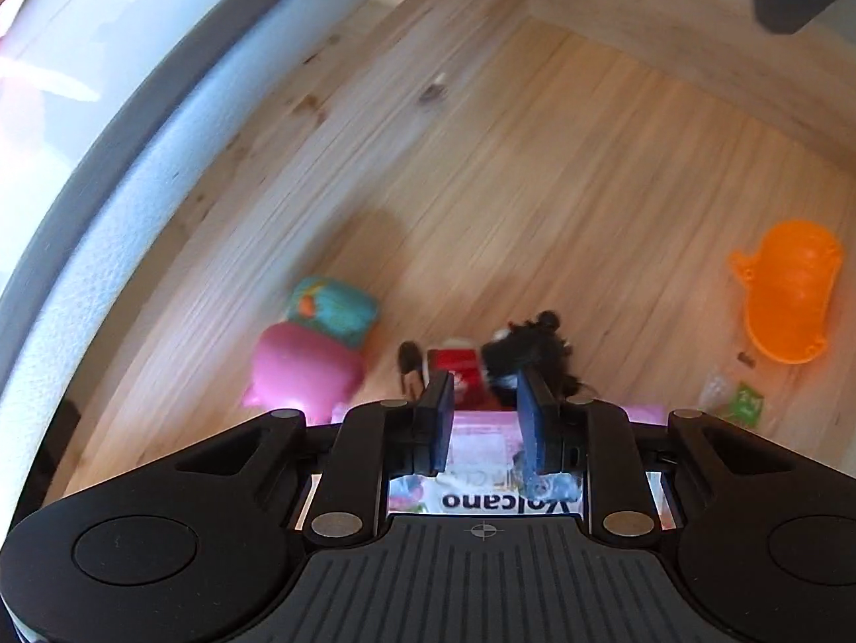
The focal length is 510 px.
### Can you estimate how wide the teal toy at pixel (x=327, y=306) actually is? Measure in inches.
Roughly 0.9 inches.

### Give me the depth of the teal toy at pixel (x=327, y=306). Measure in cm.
Depth: 21.1 centimetres.

